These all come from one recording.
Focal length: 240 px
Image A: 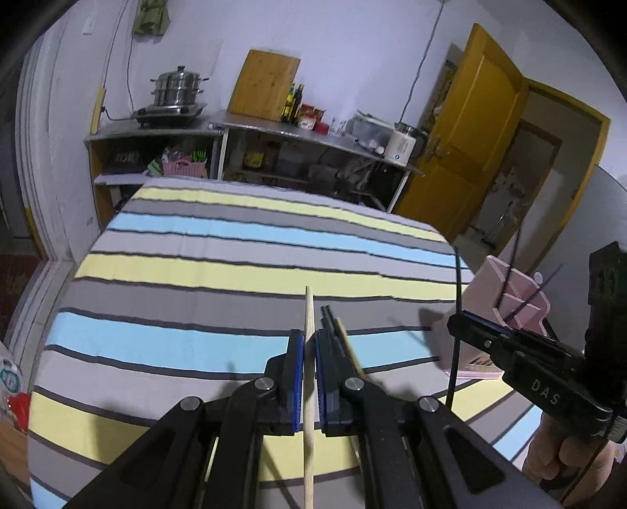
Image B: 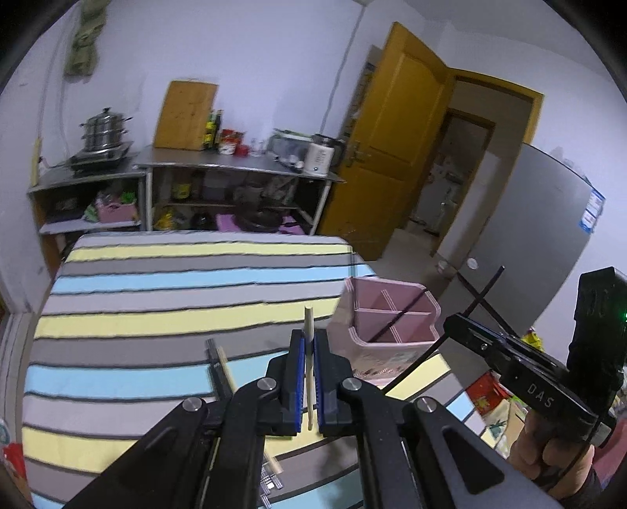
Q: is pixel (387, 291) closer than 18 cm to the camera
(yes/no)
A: no
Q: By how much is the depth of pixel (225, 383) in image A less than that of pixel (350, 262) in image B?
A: 44.8 cm
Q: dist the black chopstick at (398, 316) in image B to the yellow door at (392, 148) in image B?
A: approximately 157.6 cm
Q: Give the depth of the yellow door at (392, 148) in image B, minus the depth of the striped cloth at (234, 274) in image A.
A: 120.1 cm
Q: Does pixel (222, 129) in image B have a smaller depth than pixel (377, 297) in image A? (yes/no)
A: no
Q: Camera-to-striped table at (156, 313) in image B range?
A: approximately 32.9 cm
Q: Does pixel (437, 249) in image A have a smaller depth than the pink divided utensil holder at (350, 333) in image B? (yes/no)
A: no
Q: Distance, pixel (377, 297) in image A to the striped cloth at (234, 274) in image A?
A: approximately 19.8 cm
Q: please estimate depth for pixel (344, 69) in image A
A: approximately 108.2 cm
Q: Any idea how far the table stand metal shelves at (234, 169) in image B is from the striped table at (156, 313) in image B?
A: approximately 92.7 cm
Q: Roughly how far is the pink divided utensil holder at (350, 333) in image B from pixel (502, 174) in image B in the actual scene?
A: approximately 288.6 cm
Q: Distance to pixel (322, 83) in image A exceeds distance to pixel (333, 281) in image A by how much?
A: approximately 79.7 cm
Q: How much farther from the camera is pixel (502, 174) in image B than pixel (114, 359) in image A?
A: 172.3 cm
